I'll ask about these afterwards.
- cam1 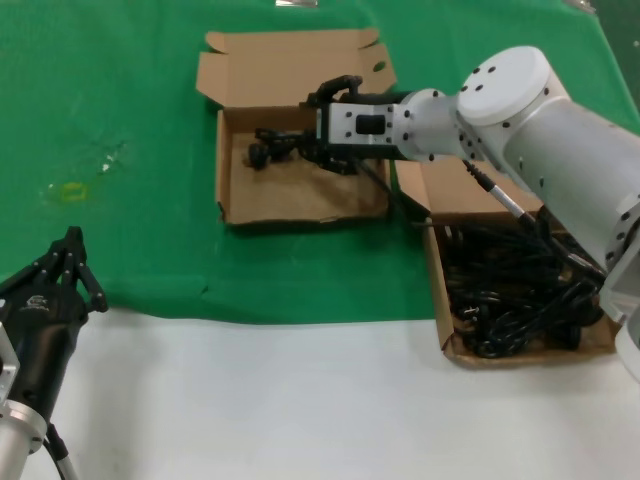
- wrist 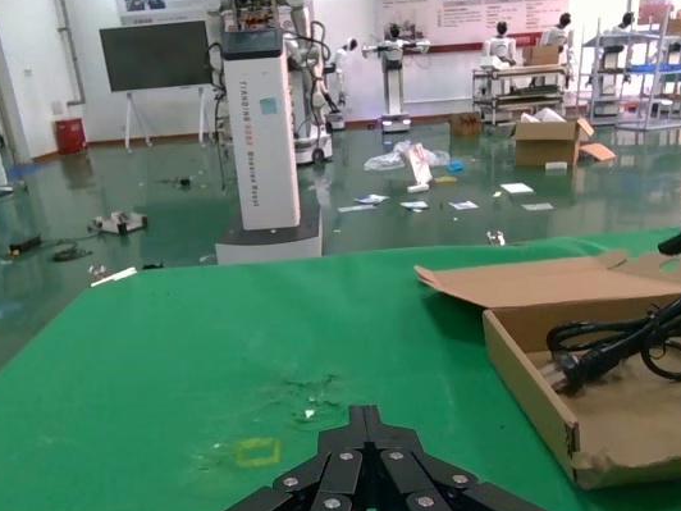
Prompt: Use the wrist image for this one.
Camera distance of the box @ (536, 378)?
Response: 400 millimetres.

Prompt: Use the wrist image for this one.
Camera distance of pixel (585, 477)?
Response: 347 millimetres.

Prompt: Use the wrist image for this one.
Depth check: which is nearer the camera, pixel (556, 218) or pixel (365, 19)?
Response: Pixel (556, 218).

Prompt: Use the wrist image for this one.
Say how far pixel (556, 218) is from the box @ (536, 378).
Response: 3010 millimetres.

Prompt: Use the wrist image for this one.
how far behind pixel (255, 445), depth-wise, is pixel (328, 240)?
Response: 2643 millimetres.

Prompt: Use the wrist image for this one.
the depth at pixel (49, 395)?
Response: 514 millimetres.

